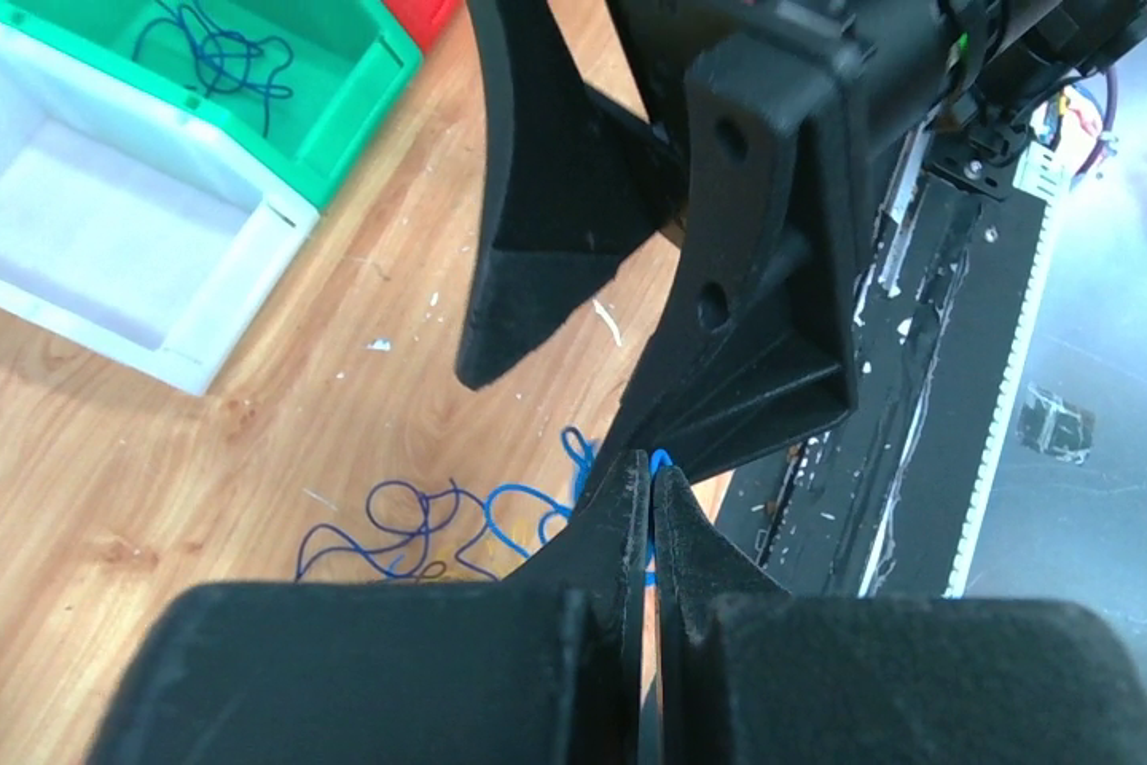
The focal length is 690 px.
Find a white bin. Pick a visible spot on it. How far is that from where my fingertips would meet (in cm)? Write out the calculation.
Where the fingertips would meet: at (650, 475), depth ≈ 14.9 cm
White bin: at (137, 230), depth ≈ 39.1 cm
Ahead = object depth - fingertip depth = 39.1 - 14.9 = 24.2 cm
Right of the fingertips ≈ -29.6 cm
Down from the fingertips ≈ -11.0 cm
Distance = sqrt(ahead^2 + right^2 + down^2) = sqrt(24.2^2 + (-29.6)^2 + (-11.0)^2) = 39.8 cm
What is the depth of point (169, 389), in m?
0.376
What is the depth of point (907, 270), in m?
0.490
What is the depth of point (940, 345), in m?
0.477
